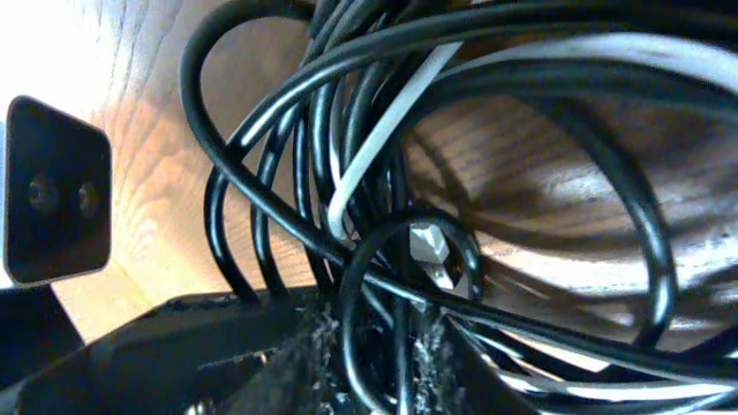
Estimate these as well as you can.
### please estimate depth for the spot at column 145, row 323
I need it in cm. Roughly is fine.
Close to 9 centimetres.

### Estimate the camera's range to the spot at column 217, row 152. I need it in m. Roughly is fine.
I'd say 0.08 metres.

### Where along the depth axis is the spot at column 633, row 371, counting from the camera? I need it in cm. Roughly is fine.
9 centimetres from the camera.

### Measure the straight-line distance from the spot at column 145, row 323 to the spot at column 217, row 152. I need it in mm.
I'd say 45 millimetres.

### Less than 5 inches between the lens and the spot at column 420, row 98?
Yes

